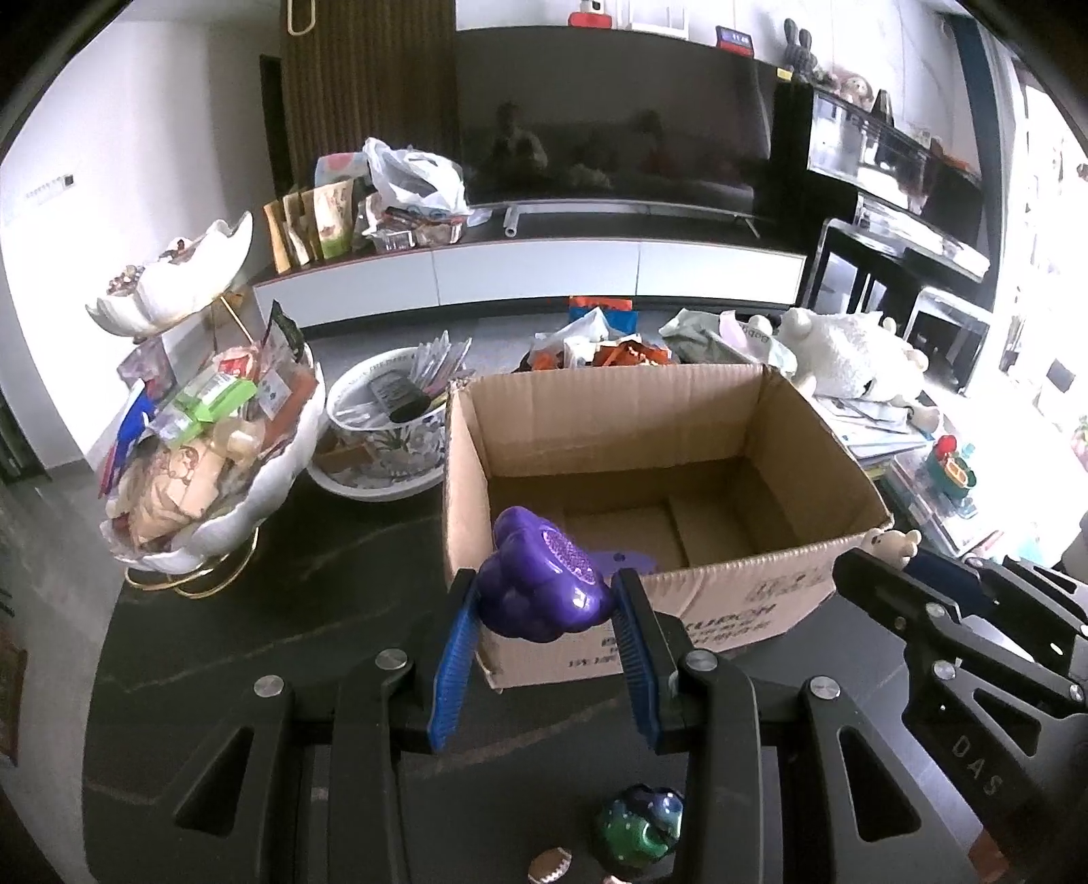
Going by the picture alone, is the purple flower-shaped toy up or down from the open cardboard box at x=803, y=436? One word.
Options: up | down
down
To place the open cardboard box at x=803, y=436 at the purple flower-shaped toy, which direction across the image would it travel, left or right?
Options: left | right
left
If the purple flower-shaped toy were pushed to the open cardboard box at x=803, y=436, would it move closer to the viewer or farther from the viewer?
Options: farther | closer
farther
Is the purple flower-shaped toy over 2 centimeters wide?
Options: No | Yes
Yes
